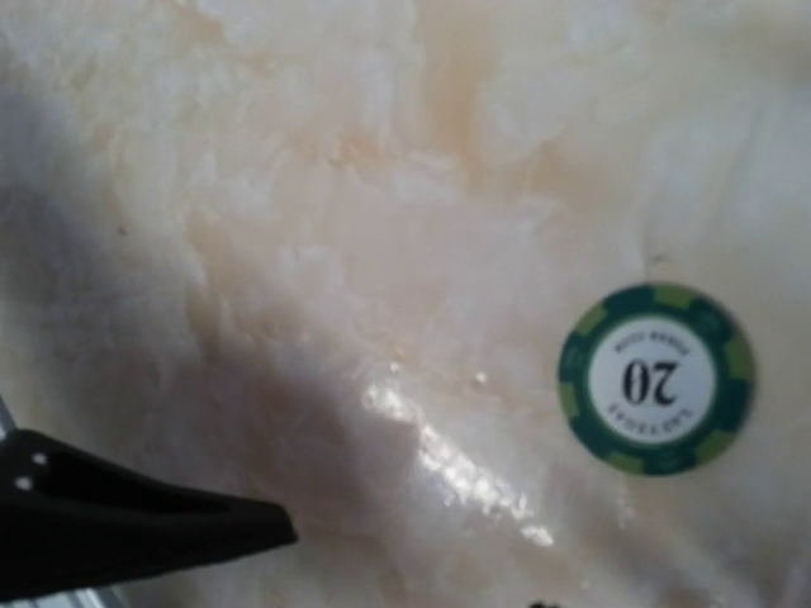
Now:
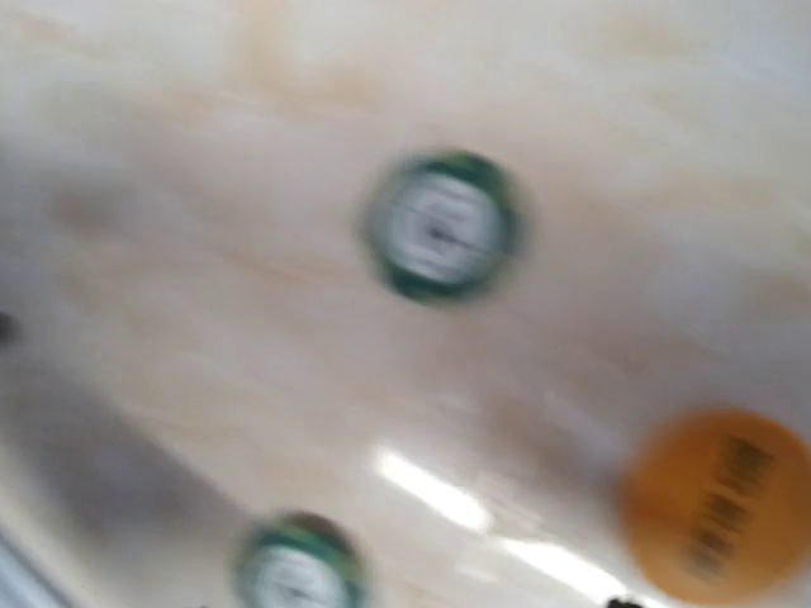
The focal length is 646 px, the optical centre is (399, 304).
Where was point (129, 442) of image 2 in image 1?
hidden
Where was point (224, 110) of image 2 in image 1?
[393, 167]
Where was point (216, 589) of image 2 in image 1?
out of view
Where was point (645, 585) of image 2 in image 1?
out of view
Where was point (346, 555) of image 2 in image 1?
out of view
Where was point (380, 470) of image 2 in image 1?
out of view
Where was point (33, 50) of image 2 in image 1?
[180, 45]
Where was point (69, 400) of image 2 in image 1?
[164, 445]
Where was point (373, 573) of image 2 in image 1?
out of view
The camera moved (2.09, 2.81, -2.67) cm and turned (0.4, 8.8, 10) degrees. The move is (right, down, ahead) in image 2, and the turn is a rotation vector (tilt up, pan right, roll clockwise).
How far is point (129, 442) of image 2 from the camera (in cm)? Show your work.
Same point in image 1: hidden, so can't triangulate
Depth ≈ 20.5 cm
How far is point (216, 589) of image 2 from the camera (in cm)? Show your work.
Same point in image 1: out of view, so can't triangulate
Depth ≈ 19.2 cm
